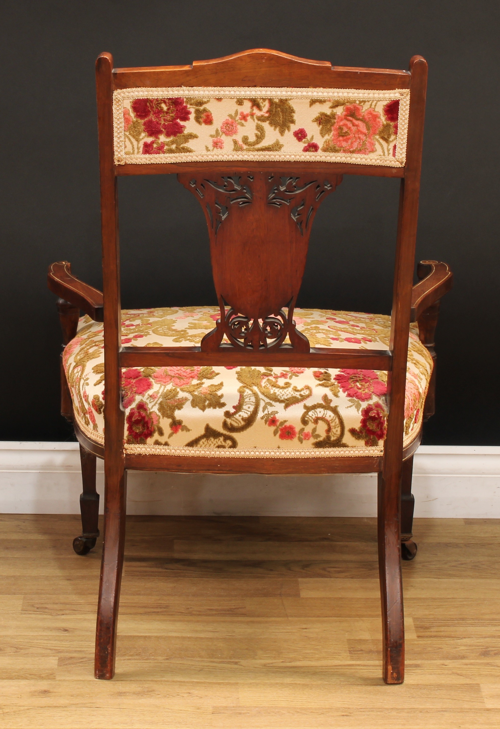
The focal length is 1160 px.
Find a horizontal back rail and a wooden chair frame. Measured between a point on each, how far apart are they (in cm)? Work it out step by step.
Horizontal back rail: at (261, 74), depth ≈ 151.3 cm
Wooden chair frame: at (280, 356), depth ≈ 164.7 cm
Difference in the image plane ≈ 36.8 cm
Depth difference = 164.7 − 151.3 = 13.4 cm
Total distance = √(difference in the image plane² + depth difference²) = √(36.8² + 13.4²) = 39.2 cm
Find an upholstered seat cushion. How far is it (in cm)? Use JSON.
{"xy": [244, 391], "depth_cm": 169.4}
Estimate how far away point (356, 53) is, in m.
2.178
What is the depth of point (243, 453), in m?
1.709
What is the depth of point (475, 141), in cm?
222.6
